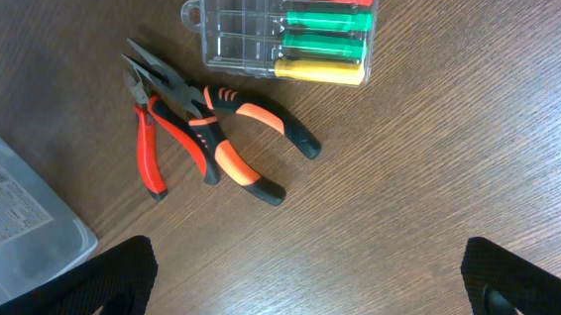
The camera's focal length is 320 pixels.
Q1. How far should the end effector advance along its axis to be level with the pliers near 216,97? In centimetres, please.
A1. approx. 14.3 cm

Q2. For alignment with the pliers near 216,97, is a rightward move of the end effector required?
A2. nope

